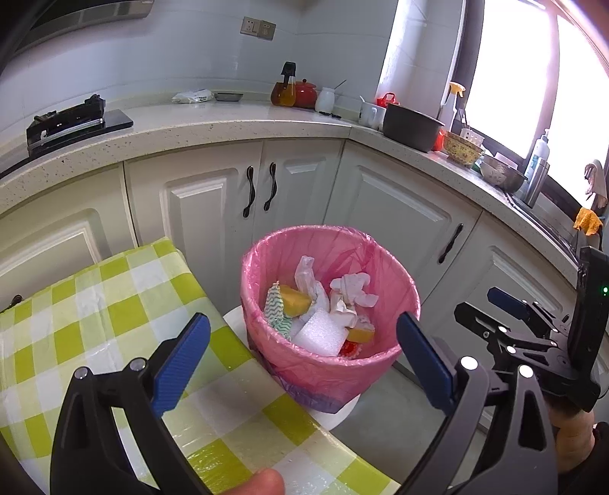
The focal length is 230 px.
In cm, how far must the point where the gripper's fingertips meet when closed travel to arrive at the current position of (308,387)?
16.9

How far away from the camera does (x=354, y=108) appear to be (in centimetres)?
79.6

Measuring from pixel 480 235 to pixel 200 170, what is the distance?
665 millimetres

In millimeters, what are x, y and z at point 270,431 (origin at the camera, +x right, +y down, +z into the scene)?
(-35, 190, 192)

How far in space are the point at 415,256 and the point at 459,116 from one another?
0.810 meters

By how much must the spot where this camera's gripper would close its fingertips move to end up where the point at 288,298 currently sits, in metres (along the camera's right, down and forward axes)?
(-0.023, 0.041, 0.239)

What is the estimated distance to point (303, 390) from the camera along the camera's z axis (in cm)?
25.0

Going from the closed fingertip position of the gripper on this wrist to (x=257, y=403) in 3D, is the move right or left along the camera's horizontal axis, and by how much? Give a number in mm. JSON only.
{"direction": "left", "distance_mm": 50}

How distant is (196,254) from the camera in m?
0.511

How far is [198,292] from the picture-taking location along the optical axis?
315mm

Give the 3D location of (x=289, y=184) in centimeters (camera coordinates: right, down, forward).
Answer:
(-3.6, -17.8, 61.7)

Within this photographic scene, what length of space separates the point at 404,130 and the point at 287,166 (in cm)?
33.6

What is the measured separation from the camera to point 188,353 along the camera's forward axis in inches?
3.47

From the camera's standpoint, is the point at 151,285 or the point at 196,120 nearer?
the point at 151,285

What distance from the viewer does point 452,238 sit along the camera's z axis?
0.527 m

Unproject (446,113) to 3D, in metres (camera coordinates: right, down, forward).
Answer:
(0.669, -0.640, 0.806)

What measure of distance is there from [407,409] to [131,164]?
3.876 ft

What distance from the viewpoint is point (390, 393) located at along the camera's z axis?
2.667ft

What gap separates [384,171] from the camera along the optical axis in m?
0.612

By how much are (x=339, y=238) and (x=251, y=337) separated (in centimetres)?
21.3

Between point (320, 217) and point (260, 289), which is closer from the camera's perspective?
point (260, 289)

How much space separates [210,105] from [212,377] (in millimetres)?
691

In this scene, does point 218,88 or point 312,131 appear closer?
point 312,131

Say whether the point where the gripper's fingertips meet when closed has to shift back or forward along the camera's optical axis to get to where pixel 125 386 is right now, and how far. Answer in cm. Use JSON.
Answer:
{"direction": "back", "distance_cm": 7.7}

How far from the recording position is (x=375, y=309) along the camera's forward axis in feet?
1.270

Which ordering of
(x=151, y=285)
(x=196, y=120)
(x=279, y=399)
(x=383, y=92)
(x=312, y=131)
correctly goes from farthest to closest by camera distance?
(x=383, y=92) > (x=312, y=131) > (x=196, y=120) > (x=151, y=285) > (x=279, y=399)

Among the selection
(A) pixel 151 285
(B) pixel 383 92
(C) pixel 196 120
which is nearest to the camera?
(A) pixel 151 285
